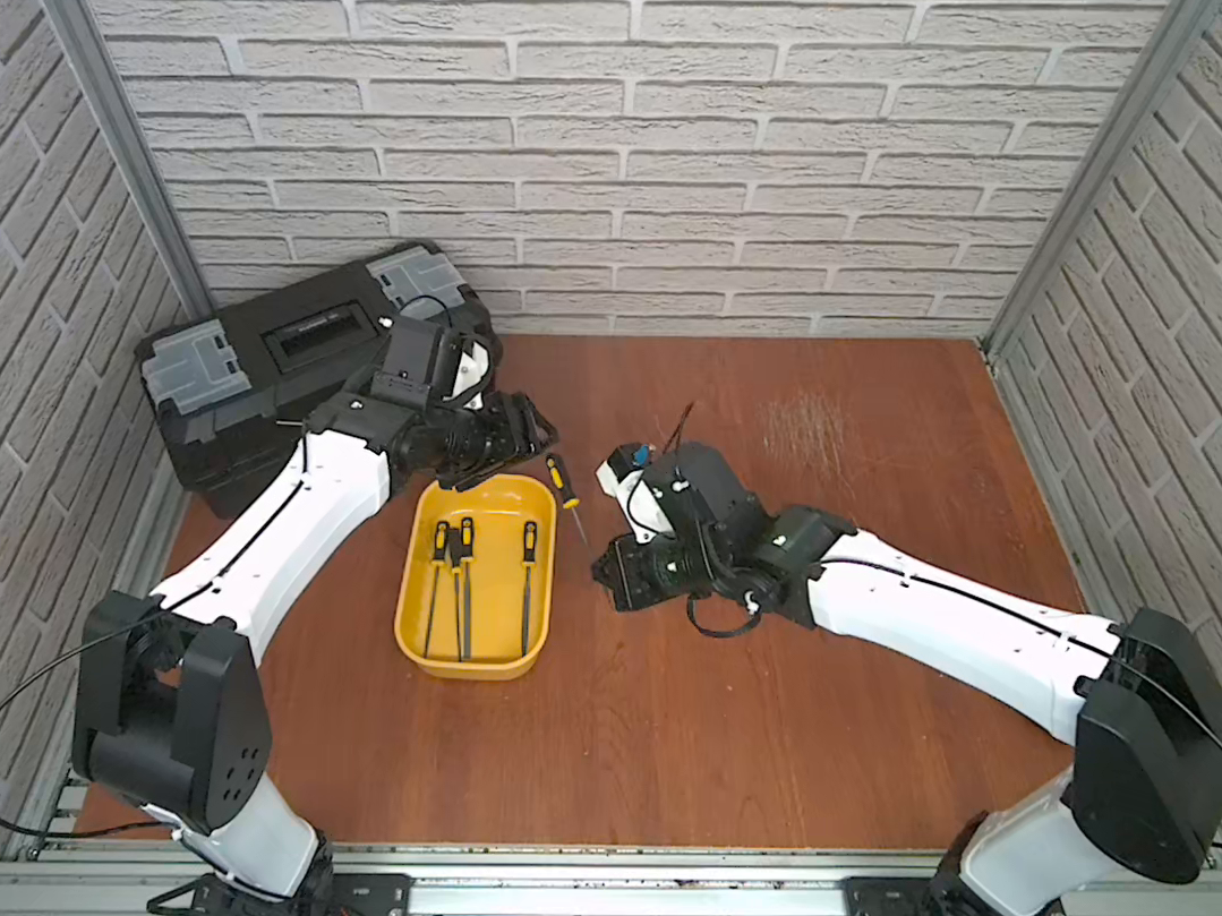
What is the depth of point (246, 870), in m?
0.576
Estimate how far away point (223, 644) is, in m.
0.445
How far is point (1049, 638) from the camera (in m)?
0.481
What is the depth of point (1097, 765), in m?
0.445
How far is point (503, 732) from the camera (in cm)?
87.1
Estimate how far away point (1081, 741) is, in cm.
44.4
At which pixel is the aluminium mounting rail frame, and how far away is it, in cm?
(512, 912), 77.2 cm
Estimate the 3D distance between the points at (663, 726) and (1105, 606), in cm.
59.6
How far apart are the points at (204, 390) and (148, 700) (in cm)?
51.7
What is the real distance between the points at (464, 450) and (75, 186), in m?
0.572
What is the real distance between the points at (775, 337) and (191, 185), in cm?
85.5
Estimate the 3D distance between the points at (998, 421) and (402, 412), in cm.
89.4
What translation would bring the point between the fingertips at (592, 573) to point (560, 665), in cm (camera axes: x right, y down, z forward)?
-3.4, 11.8, 8.4
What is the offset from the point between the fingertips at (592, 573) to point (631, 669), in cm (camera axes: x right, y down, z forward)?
4.6, 12.3, 8.5
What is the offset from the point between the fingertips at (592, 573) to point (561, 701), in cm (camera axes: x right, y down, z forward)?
-3.2, 15.0, 6.0
